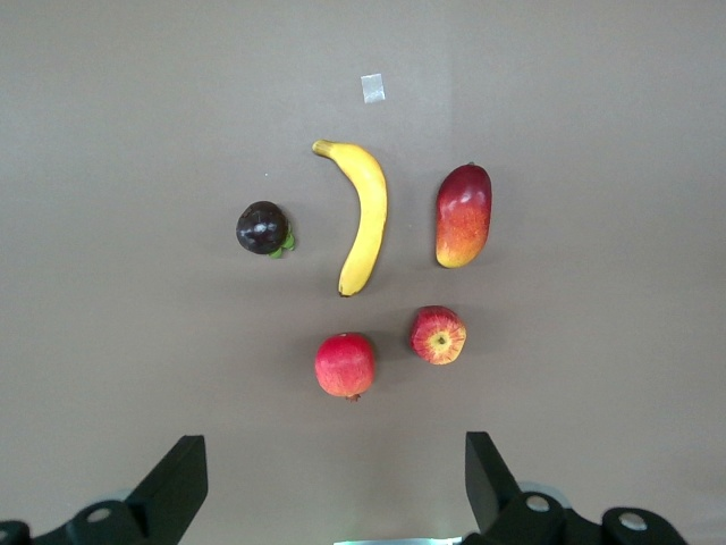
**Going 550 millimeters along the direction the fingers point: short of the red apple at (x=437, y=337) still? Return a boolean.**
false

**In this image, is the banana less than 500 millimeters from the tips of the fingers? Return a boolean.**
true

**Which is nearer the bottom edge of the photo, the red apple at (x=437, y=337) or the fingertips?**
the fingertips

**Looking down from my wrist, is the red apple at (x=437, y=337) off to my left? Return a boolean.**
false

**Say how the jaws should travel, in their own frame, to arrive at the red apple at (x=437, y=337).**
92 millimeters right, then 38 millimeters down, then 345 millimeters forward

